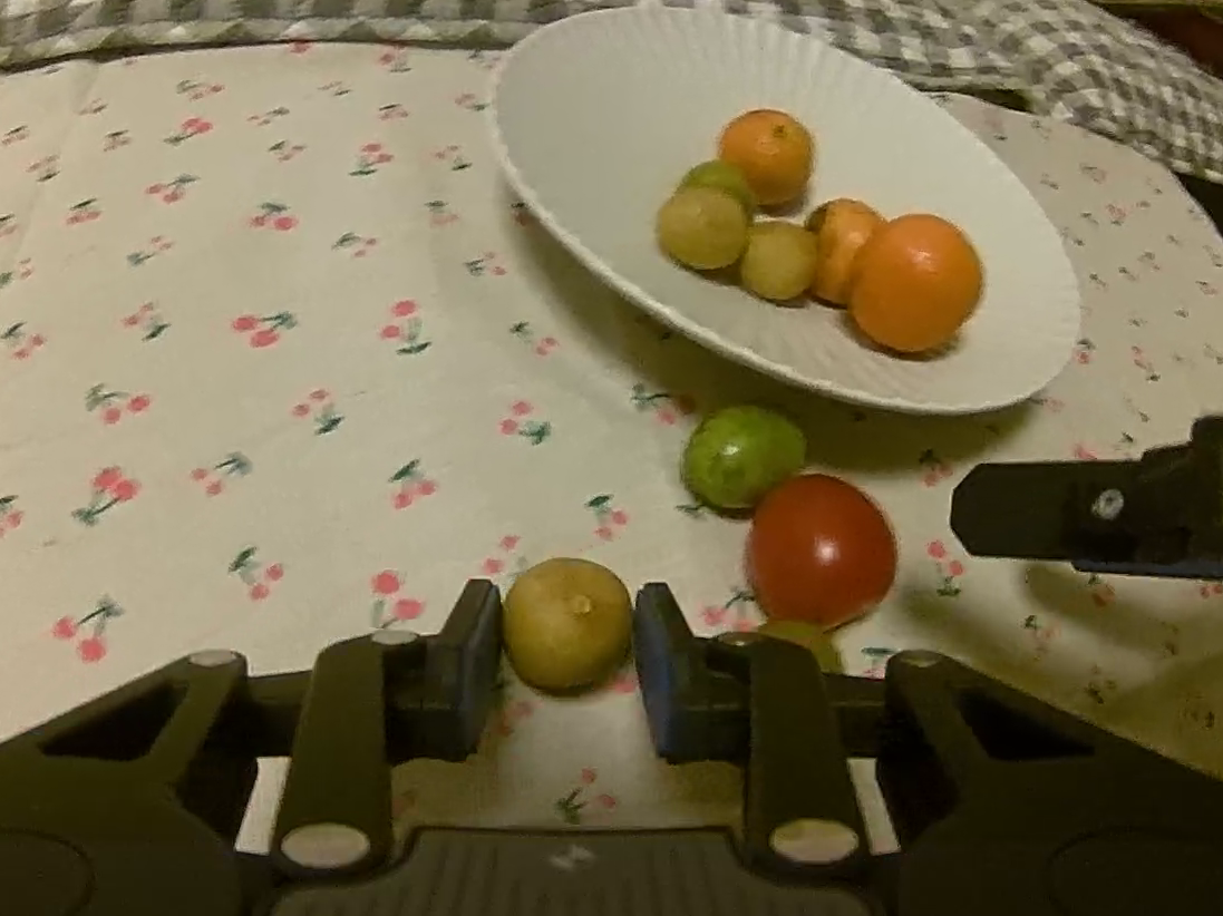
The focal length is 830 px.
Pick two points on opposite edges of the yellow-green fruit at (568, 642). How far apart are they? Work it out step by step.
Real span ≈ 2.8 cm
Endpoints: (568, 557), (568, 695)
Apparent span = 695 - 557 = 138 px
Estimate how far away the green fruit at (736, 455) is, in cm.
20.8
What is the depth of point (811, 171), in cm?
28.4
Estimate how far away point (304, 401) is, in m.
0.208
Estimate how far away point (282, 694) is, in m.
0.096
